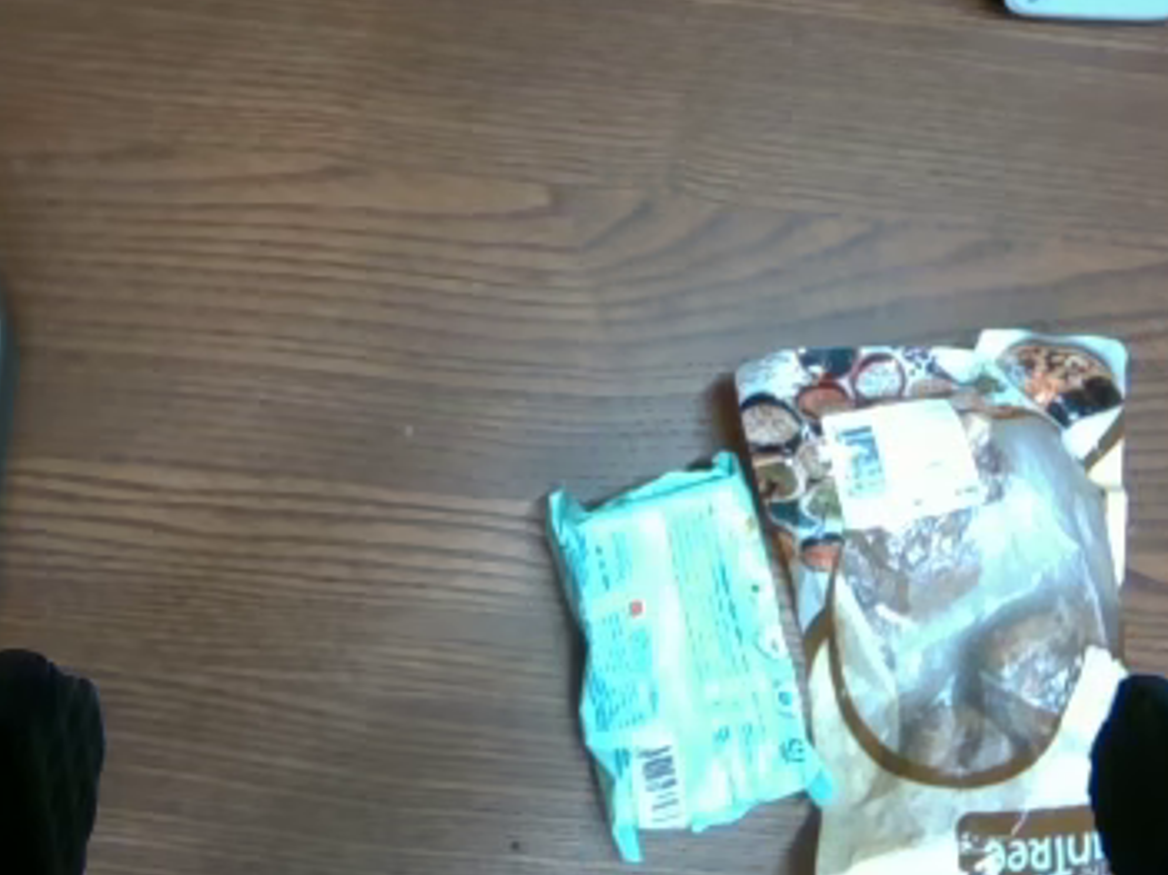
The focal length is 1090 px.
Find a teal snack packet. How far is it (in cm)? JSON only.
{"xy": [693, 726], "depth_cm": 36.0}
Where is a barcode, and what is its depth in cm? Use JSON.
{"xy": [863, 477], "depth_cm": 37.2}
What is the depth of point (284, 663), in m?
0.38
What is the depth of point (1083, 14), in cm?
45.5
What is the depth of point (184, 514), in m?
0.39
